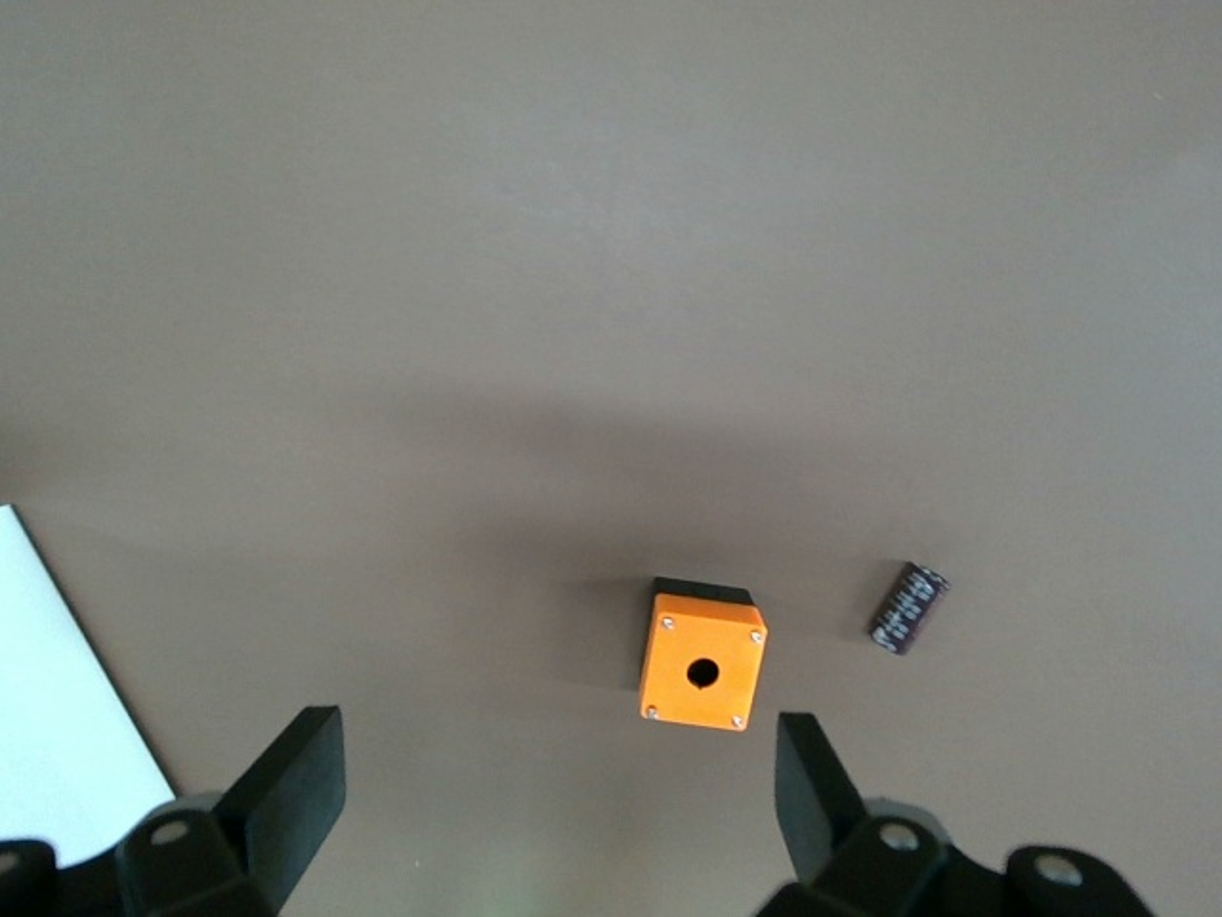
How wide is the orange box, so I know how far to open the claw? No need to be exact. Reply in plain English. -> I'd put it at 75 millimeters.
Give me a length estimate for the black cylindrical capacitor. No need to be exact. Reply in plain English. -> Around 65 millimeters long.
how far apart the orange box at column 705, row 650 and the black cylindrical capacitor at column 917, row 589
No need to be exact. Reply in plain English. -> About 160 millimeters apart.
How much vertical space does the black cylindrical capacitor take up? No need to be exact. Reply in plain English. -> It stands 27 millimeters high.
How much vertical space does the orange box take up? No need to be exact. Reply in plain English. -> It's 62 millimeters tall.
